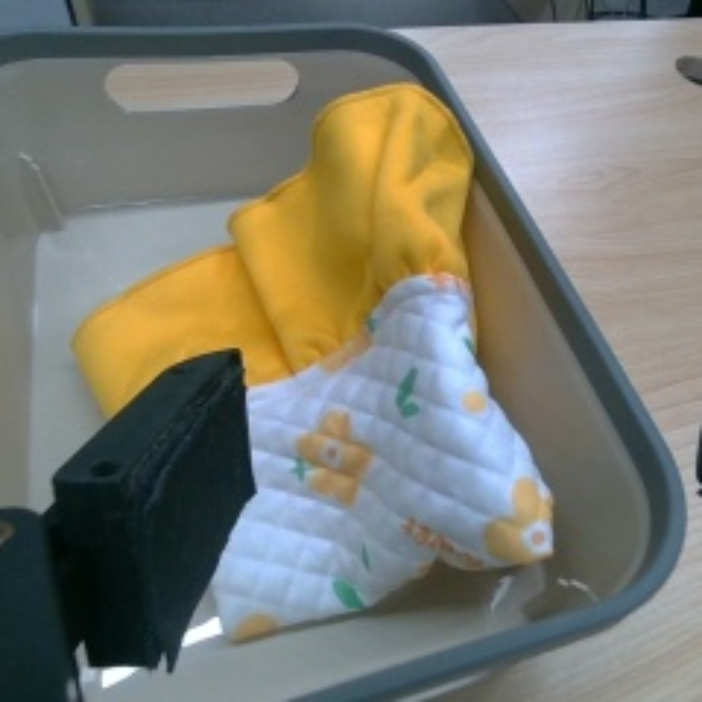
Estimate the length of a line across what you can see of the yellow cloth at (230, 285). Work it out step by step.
True size ≈ 16.6 cm
Edge pixels: (84, 370), (469, 149)
Size in pixels = √((469 − 84)² + (370 − 149)²) = 444 px
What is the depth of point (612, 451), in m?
0.185
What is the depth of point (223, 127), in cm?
30.3
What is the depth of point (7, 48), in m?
0.247
